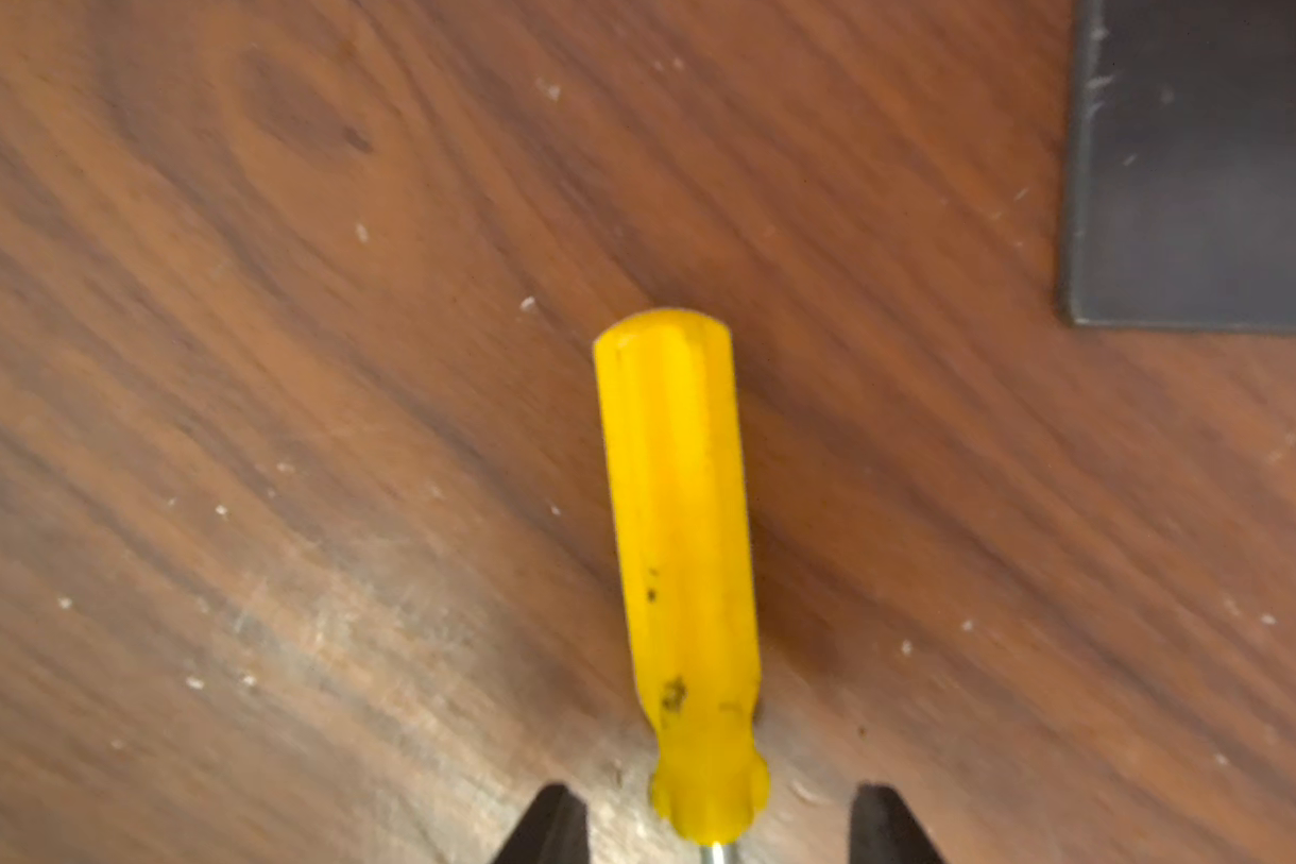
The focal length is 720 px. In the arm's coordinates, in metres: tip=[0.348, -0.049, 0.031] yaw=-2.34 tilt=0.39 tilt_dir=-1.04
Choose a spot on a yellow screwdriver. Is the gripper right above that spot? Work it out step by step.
Yellow screwdriver: at (661, 354)
Spot straight below the gripper: (710, 790)
Error right in the image ≈ -0.005 m
Error up in the image ≈ 0.055 m
Image right, in the arm's axes = (cos(yaw), sin(yaw)) = (cos(-2.34), sin(-2.34)) = (-0.696, -0.718)
Image up, in the arm's axes = (-sin(yaw), cos(yaw)) = (0.718, -0.696)
Move = error right * image right + error up * image up = -0.005 * (-0.696, -0.718) + 0.055 * (0.718, -0.696) = (0.043, -0.035) m
New position = tip + move = (0.348, -0.049) + (0.043, -0.035) = (0.391, -0.084) m
Length of the move = sqrt(0.043^2 + (-0.035)^2) = 0.055 m
Lined up (within 0.02 m)? 0.055 >= 0.02, so no
